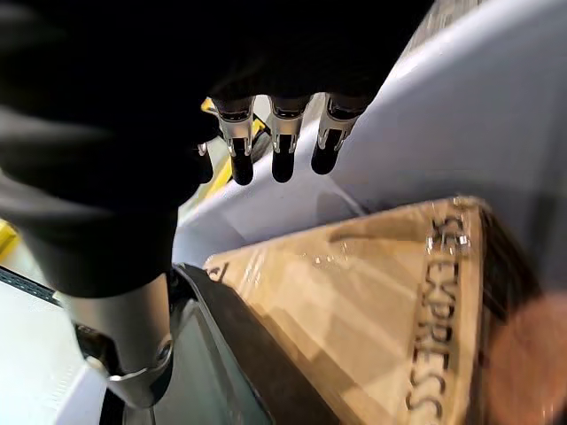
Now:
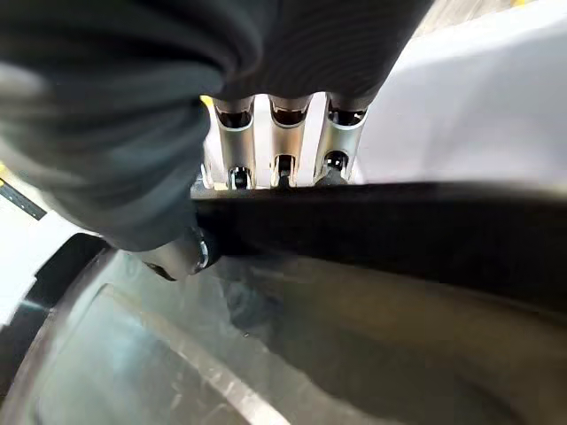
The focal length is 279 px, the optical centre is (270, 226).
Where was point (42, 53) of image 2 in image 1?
on the gripper
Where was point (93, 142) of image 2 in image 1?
on the gripper
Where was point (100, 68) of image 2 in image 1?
on the gripper
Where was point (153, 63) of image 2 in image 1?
on the gripper
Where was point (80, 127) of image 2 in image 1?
on the gripper
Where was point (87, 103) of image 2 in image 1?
on the gripper
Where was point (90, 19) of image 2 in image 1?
on the gripper
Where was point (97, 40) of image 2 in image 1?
on the gripper
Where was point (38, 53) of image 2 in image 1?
on the gripper
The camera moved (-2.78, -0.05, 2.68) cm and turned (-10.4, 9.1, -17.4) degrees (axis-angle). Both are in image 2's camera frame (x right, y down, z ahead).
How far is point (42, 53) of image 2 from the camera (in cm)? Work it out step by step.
Same point in image 1: it moves with the camera, so can't triangulate
Depth by eye ≈ 3.7 cm
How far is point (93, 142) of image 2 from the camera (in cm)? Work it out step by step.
Same point in image 1: it moves with the camera, so can't triangulate
Depth by eye ≈ 4.6 cm
